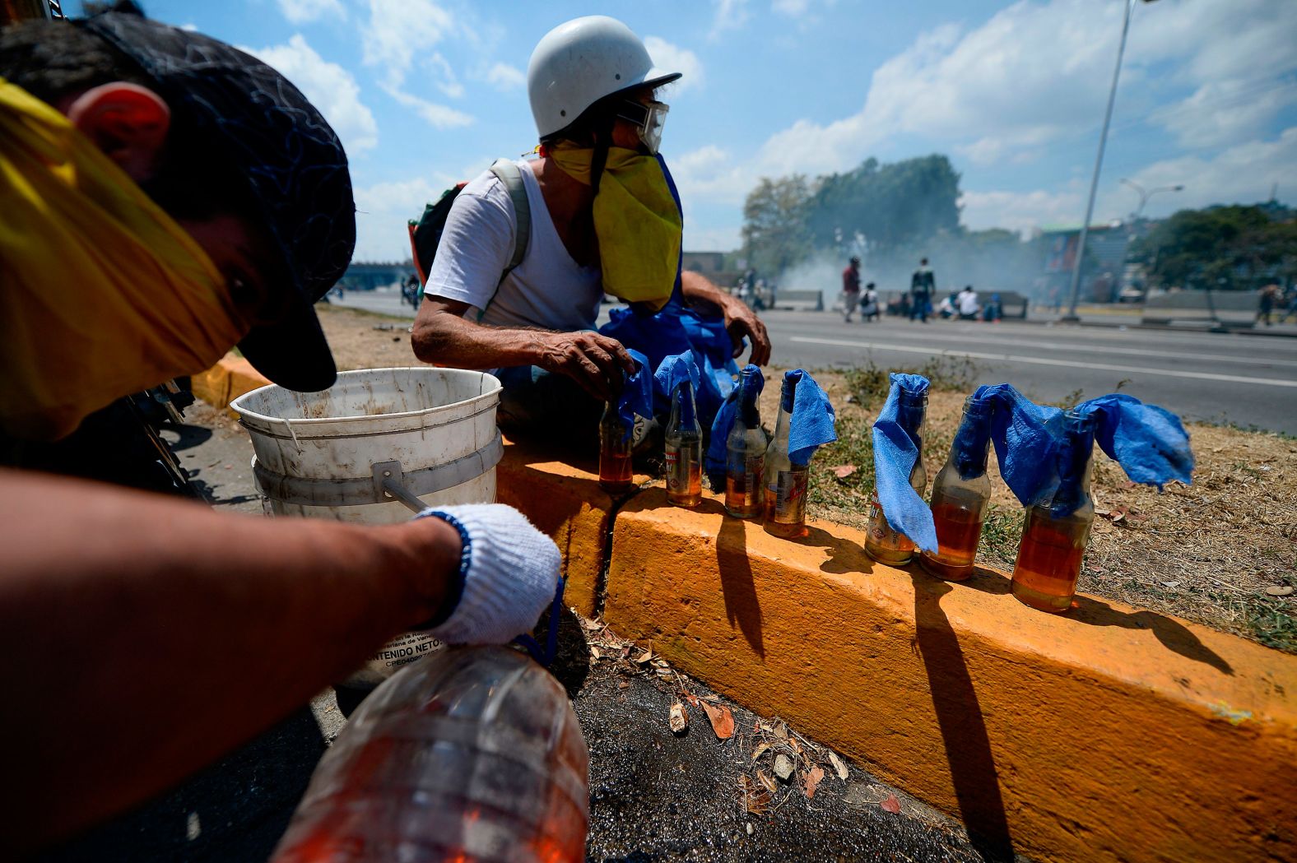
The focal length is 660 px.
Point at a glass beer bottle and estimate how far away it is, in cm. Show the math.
Pixel: (1058, 525)
Endpoints: (1038, 608), (1085, 416)
Apparent span = √((1085 − 1038)² + (608 − 416)²) = 198 px
Physical span ≈ 21.4 cm
Distance from the camera = focal length × physical span ÷ apparent span = 660 × 21.4 ÷ 198 = 71.3 cm
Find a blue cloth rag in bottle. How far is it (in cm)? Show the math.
Pixel: (1114, 436)
Endpoints: (992, 438), (1187, 443)
Apparent span = √((1187 − 992)² + (443 − 438)²) = 195 px
Physical span ≈ 20.0 cm
Distance from the camera = focal length × physical span ÷ apparent span = 660 × 20.0 ÷ 195 = 67.7 cm
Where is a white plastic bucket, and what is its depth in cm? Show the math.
Pixel: (375, 455)
Endpoints: (253, 466), (502, 447)
Apparent span = √((502 − 253)² + (466 − 447)²) = 250 px
Physical span ≈ 30.2 cm
Distance from the camera = focal length × physical span ÷ apparent span = 660 × 30.2 ÷ 250 = 79.7 cm
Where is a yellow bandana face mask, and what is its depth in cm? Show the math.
Pixel: (630, 222)
Endpoints: (608, 148), (662, 306)
Apparent span = √((662 − 608)² + (306 − 148)²) = 167 px
Physical span ≈ 29.6 cm
Distance from the camera = focal length × physical span ÷ apparent span = 660 × 29.6 ÷ 167 = 117.0 cm
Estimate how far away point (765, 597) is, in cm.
83.8
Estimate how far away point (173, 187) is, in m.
0.501
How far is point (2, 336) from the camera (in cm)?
44.9
